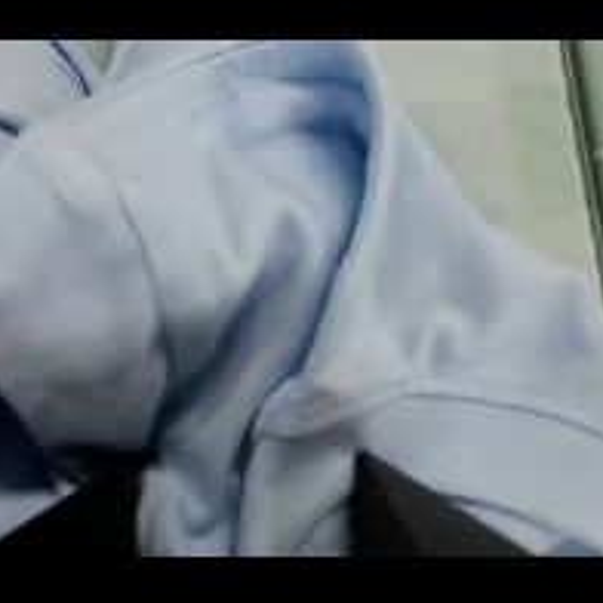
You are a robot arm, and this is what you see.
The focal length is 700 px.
[request] how far away is point x=549, y=87 from the camera in this shot
[reply] 24.0 cm
[request] depth of point x=496, y=66
[reply] 23.6 cm
[request] How far is point x=453, y=127 from where the picture was taken?
[reply] 23.1 cm
[request] Along the viewing direction, how far away is point x=441, y=149?
[reply] 23.0 cm
[request] How far is point x=487, y=90 from where the picture was taken?
[reply] 23.5 cm
[request] Less than 10 cm from the camera: is that where point x=429, y=75 is? Yes or no?
[reply] no
